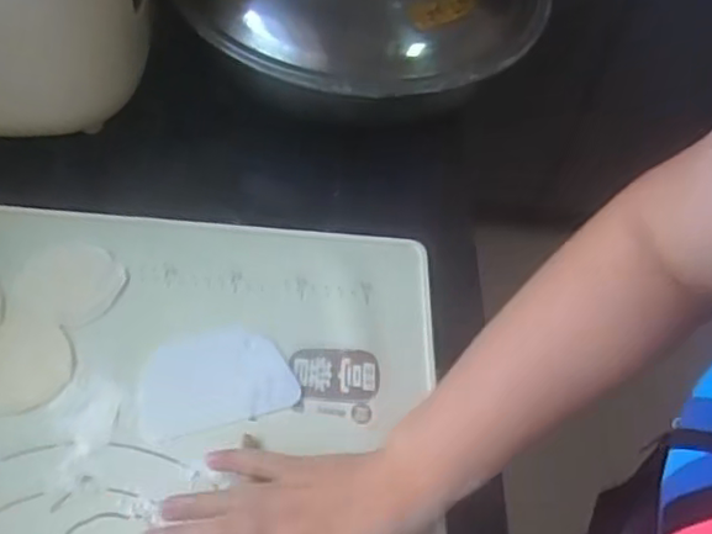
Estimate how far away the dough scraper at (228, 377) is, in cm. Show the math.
Endpoints: (137, 414), (295, 375)
Physical span ≈ 11.1 cm
Span in pixels = √((295 − 137)² + (414 − 375)²) = 163 px
Focal length ≈ 760 px
Depth = focal length × physical span ÷ span in pixels = 760 × 11.1 ÷ 163 = 51.8 cm
